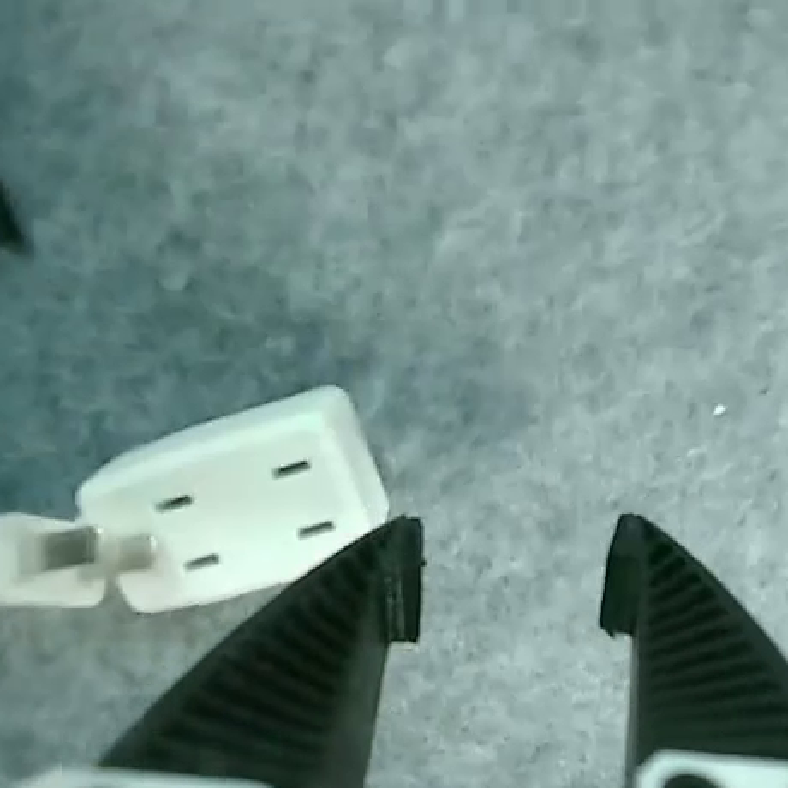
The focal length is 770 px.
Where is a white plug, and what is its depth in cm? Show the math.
Pixel: (245, 497)
Edges: (146, 536), (372, 460)
Size in the image = sqrt((372 - 146)**2 + (536 - 460)**2) = 238 px
Actual size ~ 4.0 cm
Distance from the camera = focal length * actual size / size in the image = 770 * 4.0 / 238 = 12.9 cm
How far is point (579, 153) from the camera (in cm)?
13.6
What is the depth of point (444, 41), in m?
0.131
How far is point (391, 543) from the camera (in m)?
0.118
